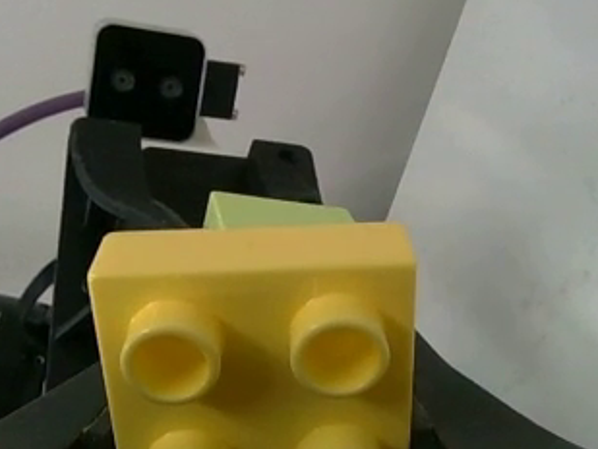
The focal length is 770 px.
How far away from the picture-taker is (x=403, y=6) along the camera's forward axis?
702 mm

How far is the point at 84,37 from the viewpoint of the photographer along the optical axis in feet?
2.117

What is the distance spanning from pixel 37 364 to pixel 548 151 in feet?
1.072

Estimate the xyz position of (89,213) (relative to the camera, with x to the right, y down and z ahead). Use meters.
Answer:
(-0.063, -0.003, 0.230)

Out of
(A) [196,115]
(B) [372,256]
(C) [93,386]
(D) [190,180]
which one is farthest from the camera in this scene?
(A) [196,115]

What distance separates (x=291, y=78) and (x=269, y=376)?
0.641 metres

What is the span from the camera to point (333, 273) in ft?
0.234

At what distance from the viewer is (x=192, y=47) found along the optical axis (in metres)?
0.291

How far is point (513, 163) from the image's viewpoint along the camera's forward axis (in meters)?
0.509

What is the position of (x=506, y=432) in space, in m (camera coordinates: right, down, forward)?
(0.022, 0.022, 0.081)

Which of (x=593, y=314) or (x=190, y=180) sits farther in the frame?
(x=593, y=314)

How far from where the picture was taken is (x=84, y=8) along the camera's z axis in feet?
2.090

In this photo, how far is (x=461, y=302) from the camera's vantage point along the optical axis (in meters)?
0.530

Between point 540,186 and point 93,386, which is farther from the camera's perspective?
point 540,186

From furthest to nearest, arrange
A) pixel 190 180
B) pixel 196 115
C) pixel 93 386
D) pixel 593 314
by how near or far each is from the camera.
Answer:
pixel 593 314
pixel 196 115
pixel 190 180
pixel 93 386

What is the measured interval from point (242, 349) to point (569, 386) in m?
0.365

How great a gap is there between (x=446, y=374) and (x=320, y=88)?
0.627 meters

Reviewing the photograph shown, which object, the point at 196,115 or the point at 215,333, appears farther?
the point at 196,115

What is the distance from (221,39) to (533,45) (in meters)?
0.278

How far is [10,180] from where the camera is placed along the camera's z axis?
0.666 m

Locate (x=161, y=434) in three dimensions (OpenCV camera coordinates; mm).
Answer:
(-15, 22, 81)

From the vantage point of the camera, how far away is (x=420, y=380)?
0.099 m
